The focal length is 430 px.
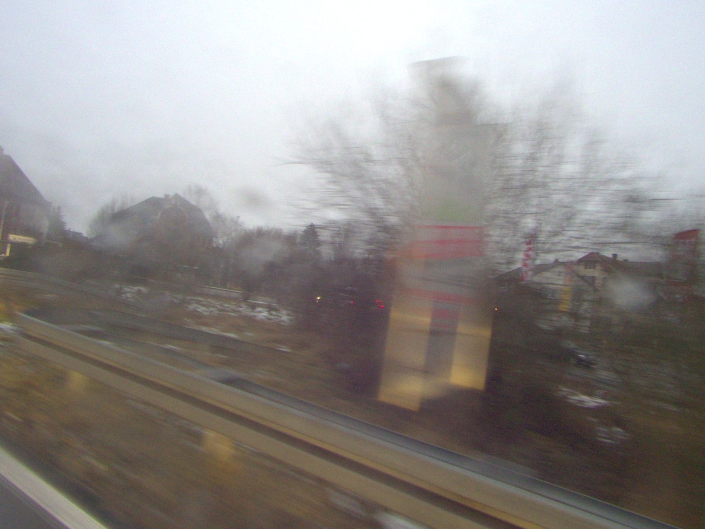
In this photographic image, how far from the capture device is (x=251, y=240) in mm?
53276

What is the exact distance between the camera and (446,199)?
3.09 m

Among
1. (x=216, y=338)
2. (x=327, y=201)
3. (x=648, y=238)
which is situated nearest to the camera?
(x=648, y=238)

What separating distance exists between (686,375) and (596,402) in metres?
14.5

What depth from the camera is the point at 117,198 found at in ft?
128

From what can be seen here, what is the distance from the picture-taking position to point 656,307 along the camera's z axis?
3735 mm

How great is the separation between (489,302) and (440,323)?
2.03ft

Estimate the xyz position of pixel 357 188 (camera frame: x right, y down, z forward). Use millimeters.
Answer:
(85, -1322, 7901)

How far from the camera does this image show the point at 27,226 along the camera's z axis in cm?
2689

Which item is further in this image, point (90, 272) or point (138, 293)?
point (138, 293)

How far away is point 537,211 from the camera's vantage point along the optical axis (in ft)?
25.9

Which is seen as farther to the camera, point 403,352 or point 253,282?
point 253,282

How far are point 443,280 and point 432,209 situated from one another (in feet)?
1.52

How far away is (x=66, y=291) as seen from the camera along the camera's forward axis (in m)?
9.77

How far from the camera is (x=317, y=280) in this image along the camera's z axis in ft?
22.5

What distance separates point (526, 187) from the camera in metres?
6.68

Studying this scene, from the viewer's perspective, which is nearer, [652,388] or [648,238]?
[652,388]

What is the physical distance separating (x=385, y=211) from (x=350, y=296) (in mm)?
1834

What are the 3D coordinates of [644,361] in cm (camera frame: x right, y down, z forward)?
(202, 64, 296)

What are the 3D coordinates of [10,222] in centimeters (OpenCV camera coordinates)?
(-2050, -240, 2648)

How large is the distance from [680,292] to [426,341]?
1.93m

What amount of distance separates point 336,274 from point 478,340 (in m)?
3.58

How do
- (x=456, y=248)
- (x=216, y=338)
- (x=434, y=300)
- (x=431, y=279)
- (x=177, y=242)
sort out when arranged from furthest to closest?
(x=177, y=242)
(x=216, y=338)
(x=456, y=248)
(x=434, y=300)
(x=431, y=279)
